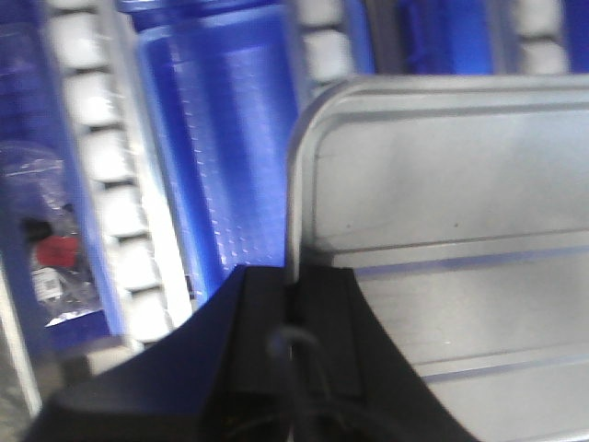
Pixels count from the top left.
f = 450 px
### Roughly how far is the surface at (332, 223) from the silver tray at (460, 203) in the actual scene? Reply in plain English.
Straight line: 1.7in.

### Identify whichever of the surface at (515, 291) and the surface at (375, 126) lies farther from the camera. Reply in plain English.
the surface at (515, 291)

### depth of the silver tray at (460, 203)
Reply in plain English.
I'd say 5.9in.

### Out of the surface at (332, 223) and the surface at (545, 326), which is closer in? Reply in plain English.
The nearer one is the surface at (332, 223).

